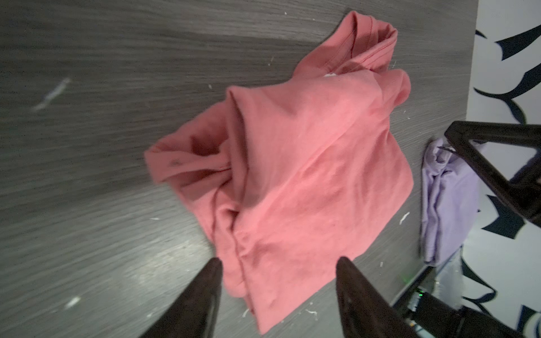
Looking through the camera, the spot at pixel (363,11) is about 21.8 cm away.
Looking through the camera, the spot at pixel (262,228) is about 15.5 cm away.
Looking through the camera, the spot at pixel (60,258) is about 11.1 cm away.
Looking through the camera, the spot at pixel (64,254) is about 11.1 cm away.
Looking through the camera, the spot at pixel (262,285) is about 15.4 cm away.
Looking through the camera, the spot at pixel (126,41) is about 11.4 cm away.
